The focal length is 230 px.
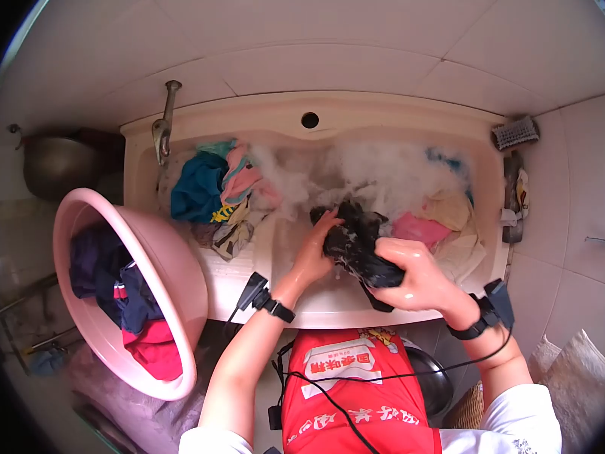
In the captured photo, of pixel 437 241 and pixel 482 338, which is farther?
pixel 437 241

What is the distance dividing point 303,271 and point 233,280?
0.200 meters

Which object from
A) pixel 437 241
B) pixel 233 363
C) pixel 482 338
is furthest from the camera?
pixel 437 241

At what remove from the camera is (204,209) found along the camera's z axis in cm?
49.3

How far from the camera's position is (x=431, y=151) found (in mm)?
485

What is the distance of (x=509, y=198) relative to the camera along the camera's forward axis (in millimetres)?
380

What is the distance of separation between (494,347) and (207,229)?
0.611 metres

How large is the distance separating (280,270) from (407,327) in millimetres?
1086

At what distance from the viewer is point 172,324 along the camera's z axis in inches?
10.52

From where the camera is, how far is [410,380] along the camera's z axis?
426 mm

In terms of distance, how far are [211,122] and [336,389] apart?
0.642 m

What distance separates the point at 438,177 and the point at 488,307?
1.281 ft

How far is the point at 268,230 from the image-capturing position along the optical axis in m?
0.555

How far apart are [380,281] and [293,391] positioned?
0.447 meters

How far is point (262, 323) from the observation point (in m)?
0.353

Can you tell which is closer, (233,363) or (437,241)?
(233,363)

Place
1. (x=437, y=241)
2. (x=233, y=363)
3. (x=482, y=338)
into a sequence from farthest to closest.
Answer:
(x=437, y=241) → (x=233, y=363) → (x=482, y=338)

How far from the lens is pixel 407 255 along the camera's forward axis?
0.741ft

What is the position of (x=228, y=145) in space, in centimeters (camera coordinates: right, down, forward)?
(-16.6, -17.6, 47.1)

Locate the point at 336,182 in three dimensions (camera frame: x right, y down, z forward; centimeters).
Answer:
(8.0, -10.5, 54.3)

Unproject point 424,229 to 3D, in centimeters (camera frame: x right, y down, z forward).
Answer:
(29.6, 0.9, 50.8)

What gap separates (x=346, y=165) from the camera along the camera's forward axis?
524mm
